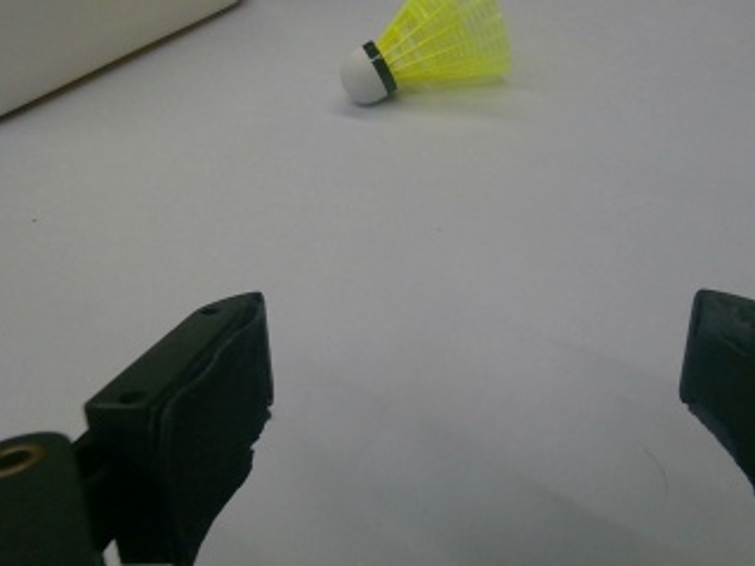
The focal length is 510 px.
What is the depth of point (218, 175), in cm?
23.4
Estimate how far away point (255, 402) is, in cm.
8.7
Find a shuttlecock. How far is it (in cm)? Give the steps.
Position in the image: (442, 43)
Endpoints: (345, 61), (504, 27)
Apparent span = √((504 - 345)² + (61 - 27)²) = 163 px
Physical span ≈ 7.9 cm
Depth = focal length × physical span / apparent span = 510 × 7.9 / 163 = 24.7 cm
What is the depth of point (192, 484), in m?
0.067
